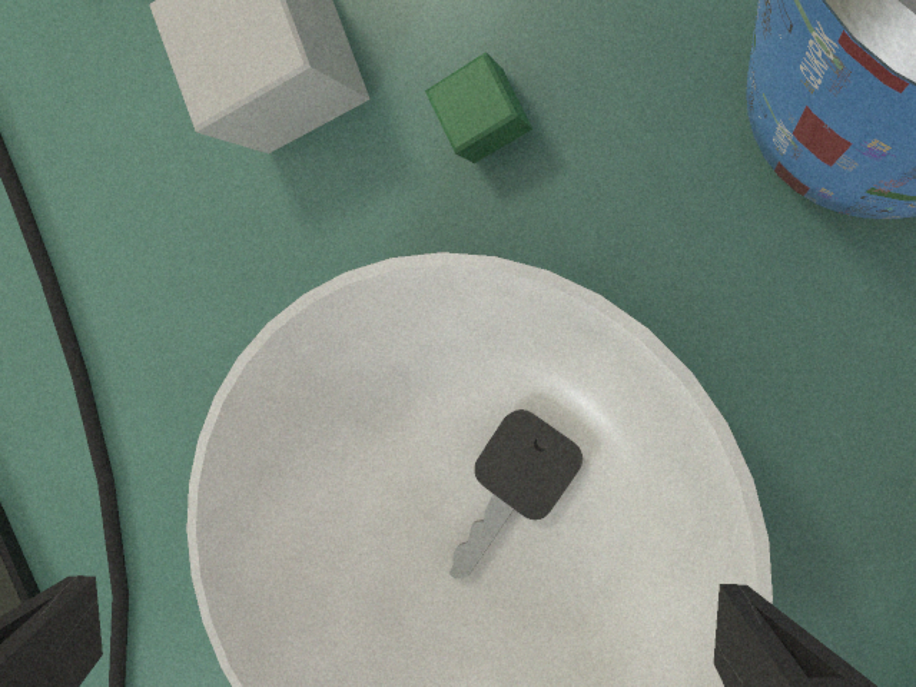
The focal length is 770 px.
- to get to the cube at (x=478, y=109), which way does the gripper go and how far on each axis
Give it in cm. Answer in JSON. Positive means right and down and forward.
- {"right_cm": 1.3, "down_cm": -9.1, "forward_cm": 9.2}
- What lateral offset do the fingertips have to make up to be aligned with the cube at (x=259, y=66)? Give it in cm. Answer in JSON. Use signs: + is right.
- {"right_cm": -4.4}
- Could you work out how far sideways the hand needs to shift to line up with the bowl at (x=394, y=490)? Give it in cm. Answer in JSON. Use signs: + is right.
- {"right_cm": -1.2}
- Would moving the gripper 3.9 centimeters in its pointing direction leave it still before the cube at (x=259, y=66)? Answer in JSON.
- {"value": true}
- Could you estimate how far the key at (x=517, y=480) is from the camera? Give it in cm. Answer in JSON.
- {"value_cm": 21.7}
